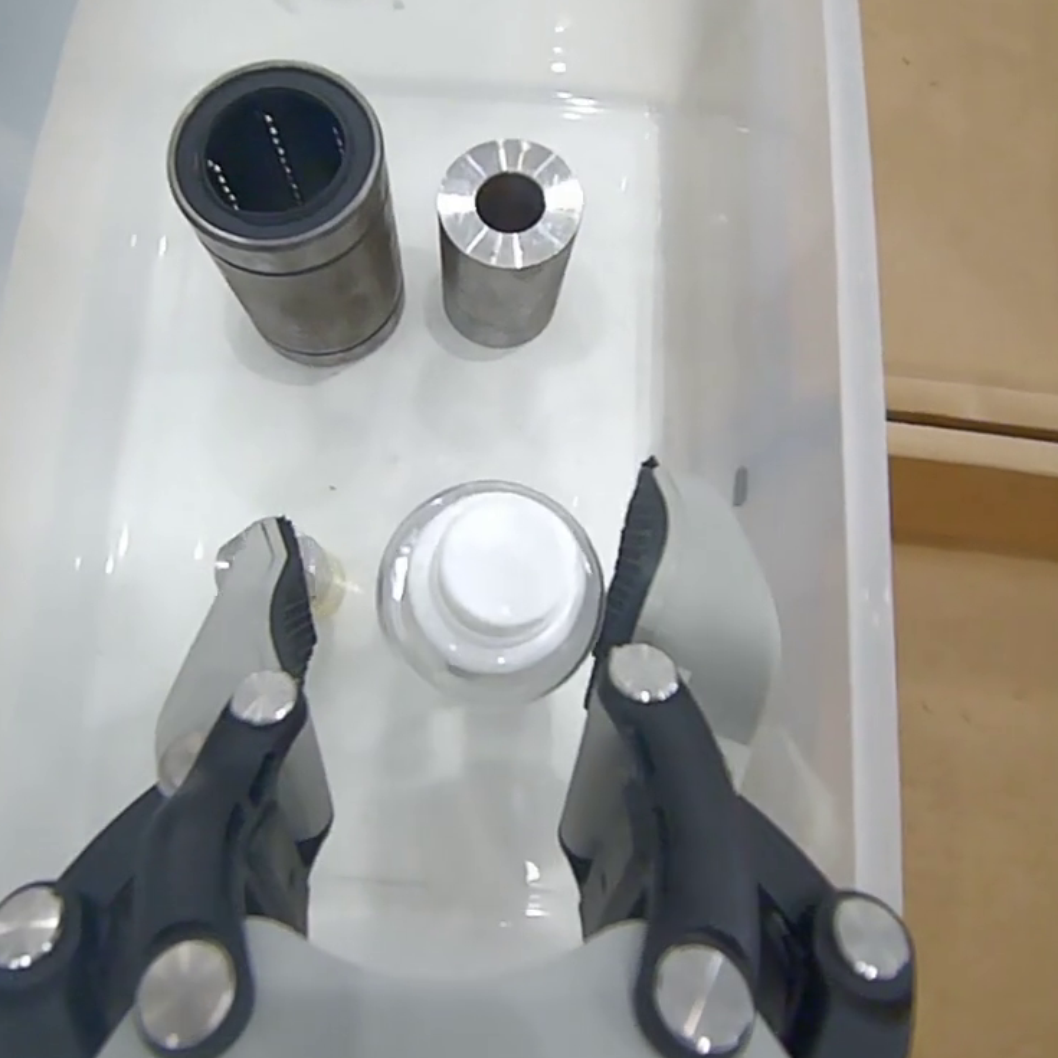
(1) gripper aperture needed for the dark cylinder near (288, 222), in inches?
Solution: Around 1.9 in.
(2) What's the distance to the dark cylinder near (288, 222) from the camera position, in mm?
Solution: Around 158 mm.
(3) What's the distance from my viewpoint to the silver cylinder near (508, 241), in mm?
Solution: Around 177 mm.
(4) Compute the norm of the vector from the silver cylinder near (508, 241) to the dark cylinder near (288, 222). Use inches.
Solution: Around 2.2 in.
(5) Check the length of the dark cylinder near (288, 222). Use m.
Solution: Around 0.079 m.
